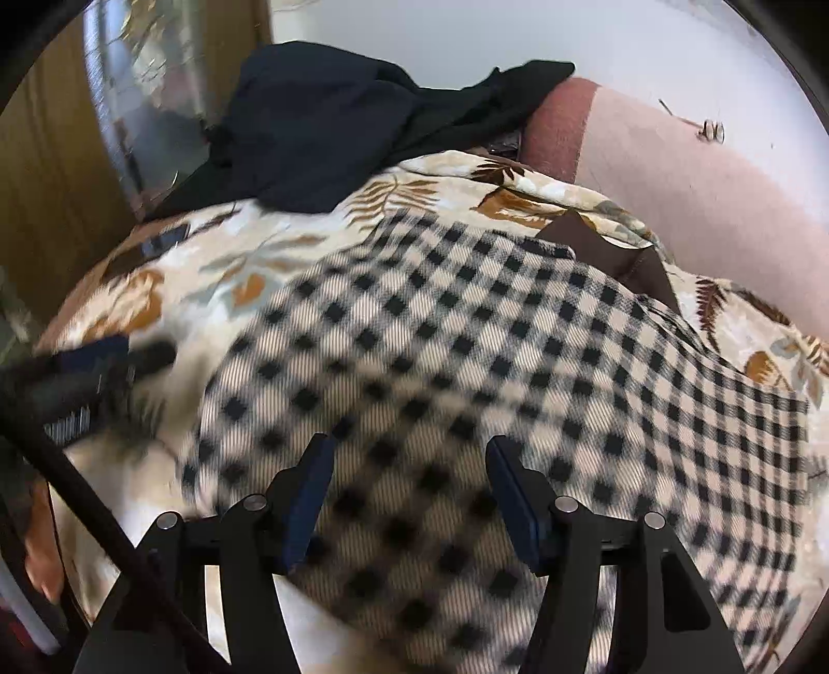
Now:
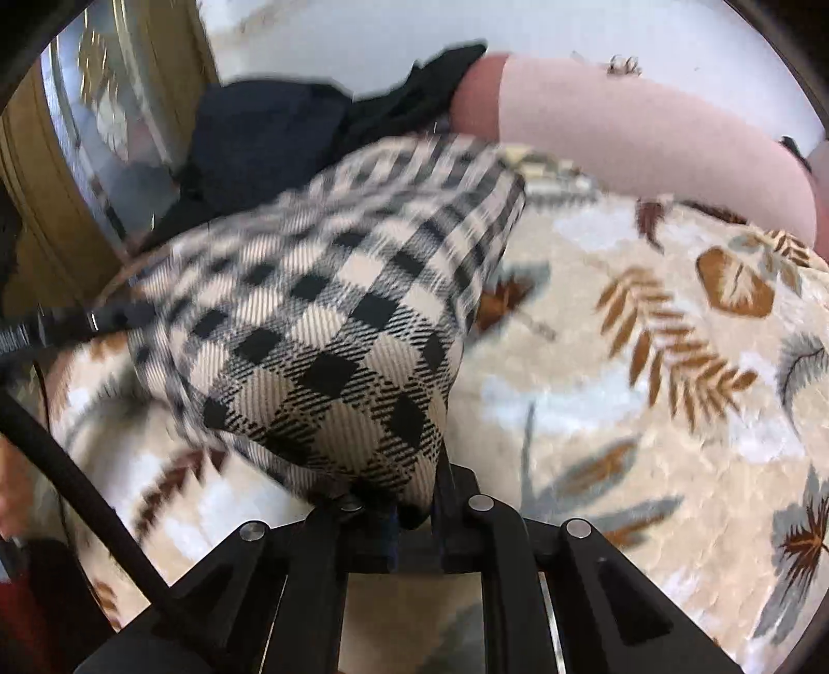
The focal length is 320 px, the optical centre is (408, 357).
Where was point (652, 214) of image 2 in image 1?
[711, 302]
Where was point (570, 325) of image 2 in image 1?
hidden
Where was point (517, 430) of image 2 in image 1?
hidden
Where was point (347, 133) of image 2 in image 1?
[410, 132]
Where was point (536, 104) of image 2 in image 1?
[621, 150]
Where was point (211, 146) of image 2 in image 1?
[252, 113]
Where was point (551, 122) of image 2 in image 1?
[633, 173]
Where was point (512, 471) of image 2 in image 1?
hidden
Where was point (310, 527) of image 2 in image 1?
on the gripper
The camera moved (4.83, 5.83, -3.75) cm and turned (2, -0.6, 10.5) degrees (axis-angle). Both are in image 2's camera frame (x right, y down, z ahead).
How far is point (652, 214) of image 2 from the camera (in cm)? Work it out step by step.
Match in image 1: (711, 302)
Lens distortion: too large to triangulate
Depth by eye: about 30.0 cm
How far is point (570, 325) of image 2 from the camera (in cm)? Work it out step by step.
Match in image 1: hidden, so can't triangulate
Depth by eye: about 19.5 cm
